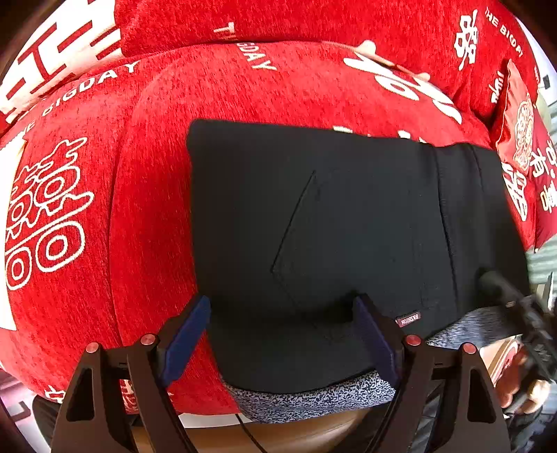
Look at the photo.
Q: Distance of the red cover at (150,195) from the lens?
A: ~16.5 centimeters
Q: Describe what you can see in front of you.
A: A piece of black cloth with a speckled grey edge lies on a red cover printed with white drawings and lettering. Dark gripper fingers reach in from the bottom of the view, and another dark gripper is at the right, close to the cloth. Red printed fabric with a cushion-like shape shows in the upper right corner.
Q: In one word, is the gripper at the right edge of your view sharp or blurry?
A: Blurry
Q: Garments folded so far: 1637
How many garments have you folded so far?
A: 1637 garments
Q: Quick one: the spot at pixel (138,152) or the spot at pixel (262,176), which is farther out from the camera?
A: The spot at pixel (138,152)
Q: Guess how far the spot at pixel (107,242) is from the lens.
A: ~15.9 centimeters
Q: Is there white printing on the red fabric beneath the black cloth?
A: Yes, the red fabric has white printing on it.
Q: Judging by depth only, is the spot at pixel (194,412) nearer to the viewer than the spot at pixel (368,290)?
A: Nope
